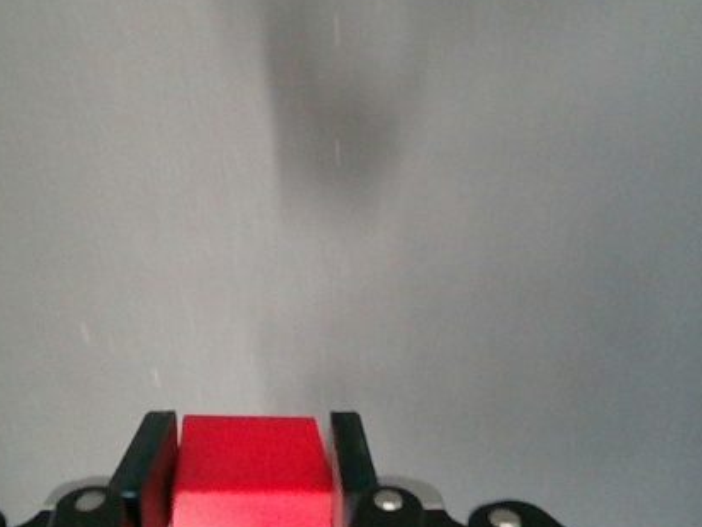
> Where along the depth axis is the point at (295, 273), counting from the camera in centimeters?
26.7 cm
> the camera and the point at (580, 311) less than 60 cm apart?
yes
> In terms of distance to the camera, which is greater: the point at (57, 435) or the point at (300, 159)?
the point at (57, 435)
> Determine the distance from the point at (658, 452) to the point at (200, 350). I need it in centimeters.
20.6 cm
> At what distance from the camera does the point at (200, 350) appear in centimeters?
27.9 cm
> need distance the point at (234, 413) to the point at (300, 159)
I need it in centimeters.
12.0 cm
> What distance separates the point at (658, 452) from the camera in centimeters?
30.9 cm
